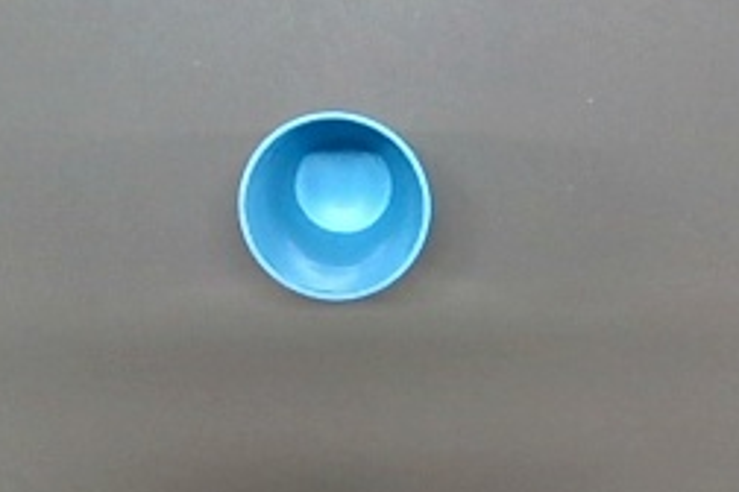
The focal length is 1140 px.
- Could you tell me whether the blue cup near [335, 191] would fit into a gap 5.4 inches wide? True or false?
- true
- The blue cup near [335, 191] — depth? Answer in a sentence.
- The photo places the blue cup near [335, 191] at a depth of 22 inches.
